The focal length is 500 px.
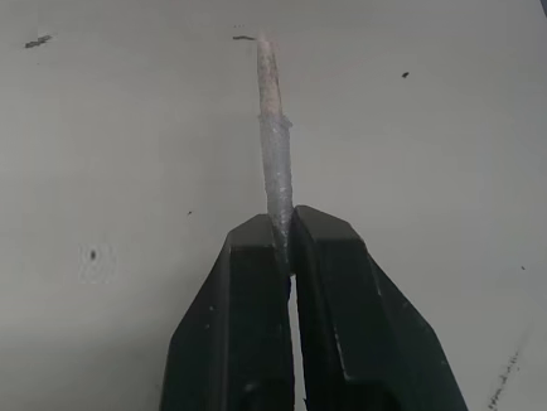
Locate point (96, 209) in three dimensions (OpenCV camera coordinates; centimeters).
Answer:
(-4.4, 0.1, 12.0)

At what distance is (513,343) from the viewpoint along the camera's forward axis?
12.1cm

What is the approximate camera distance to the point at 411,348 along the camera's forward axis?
6.6cm

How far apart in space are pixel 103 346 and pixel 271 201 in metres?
0.049

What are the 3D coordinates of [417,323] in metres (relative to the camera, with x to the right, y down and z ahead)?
(0.019, 0.016, 0.069)

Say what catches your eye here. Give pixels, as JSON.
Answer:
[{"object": "lace", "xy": [275, 131]}]

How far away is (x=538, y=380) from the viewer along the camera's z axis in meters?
0.119

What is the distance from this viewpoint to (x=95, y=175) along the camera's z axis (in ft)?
0.406

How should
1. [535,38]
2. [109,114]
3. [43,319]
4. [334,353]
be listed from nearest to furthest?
[334,353]
[43,319]
[109,114]
[535,38]

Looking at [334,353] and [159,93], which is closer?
[334,353]

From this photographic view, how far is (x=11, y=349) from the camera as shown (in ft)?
0.345

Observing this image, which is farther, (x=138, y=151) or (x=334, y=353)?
(x=138, y=151)

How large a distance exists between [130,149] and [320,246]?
7.0 cm

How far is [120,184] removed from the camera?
0.406ft

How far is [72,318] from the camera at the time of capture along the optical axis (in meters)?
0.109

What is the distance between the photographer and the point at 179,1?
15.0 centimetres

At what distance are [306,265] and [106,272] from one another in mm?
57

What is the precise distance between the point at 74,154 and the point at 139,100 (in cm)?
2.3
